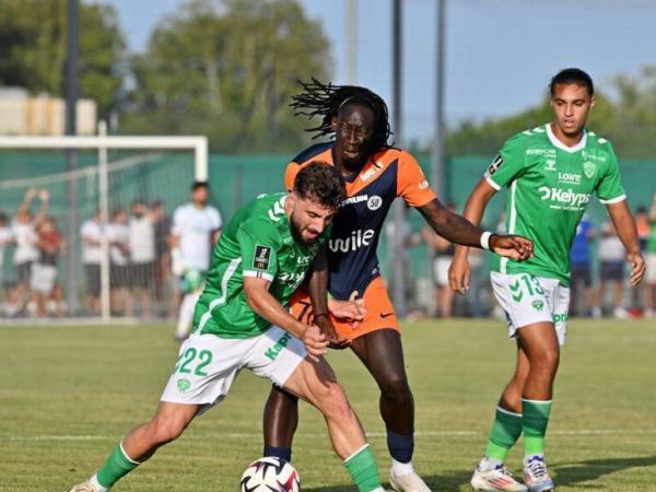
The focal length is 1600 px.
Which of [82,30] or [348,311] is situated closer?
[348,311]

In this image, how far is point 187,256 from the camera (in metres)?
21.6

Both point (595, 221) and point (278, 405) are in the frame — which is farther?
point (595, 221)

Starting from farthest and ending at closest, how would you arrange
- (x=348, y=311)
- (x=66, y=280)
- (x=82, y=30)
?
(x=82, y=30) → (x=66, y=280) → (x=348, y=311)

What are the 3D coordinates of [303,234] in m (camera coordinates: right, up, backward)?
(-0.12, 0.05, -7.60)

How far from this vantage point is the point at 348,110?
830 centimetres

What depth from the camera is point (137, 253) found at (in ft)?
92.7

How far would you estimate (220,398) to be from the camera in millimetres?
8031

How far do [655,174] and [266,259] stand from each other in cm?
2564

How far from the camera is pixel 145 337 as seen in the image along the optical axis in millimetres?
24160

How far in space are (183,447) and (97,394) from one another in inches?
163

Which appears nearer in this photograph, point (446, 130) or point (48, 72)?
point (446, 130)

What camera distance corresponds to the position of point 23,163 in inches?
1198

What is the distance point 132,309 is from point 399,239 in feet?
16.9

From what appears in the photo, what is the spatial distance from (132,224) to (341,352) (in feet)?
24.7

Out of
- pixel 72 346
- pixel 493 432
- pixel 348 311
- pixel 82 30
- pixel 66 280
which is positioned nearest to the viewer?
pixel 348 311

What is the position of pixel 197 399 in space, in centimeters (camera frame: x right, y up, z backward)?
(-65, -76, -796)

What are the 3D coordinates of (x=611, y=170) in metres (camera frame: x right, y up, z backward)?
(1.67, 0.45, -9.44)

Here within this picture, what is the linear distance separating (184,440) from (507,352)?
10039 mm

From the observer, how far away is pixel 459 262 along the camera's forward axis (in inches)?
372

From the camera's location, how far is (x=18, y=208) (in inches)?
1153

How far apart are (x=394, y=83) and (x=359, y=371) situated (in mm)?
13022

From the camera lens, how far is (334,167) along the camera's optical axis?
7969 mm
